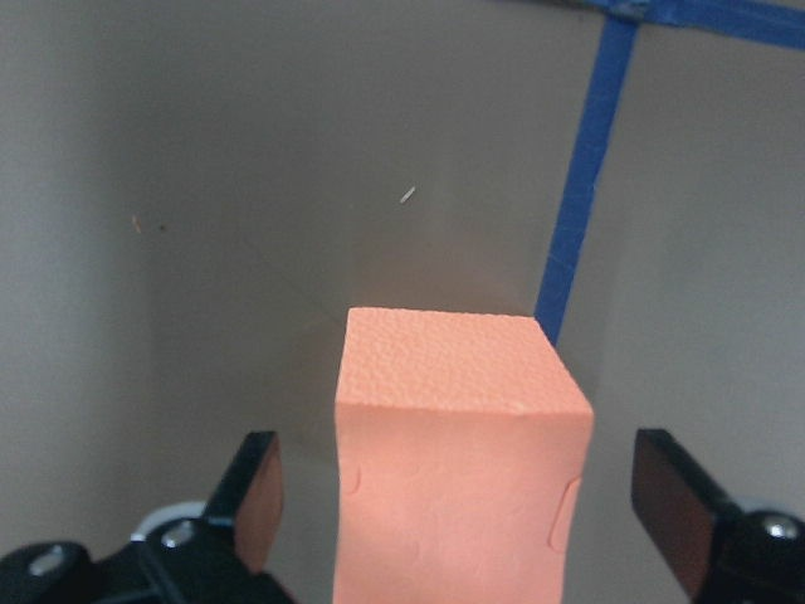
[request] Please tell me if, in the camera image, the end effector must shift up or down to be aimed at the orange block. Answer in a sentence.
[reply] To point straight at the orange block, the robot's hand shifts in its camera picture up.
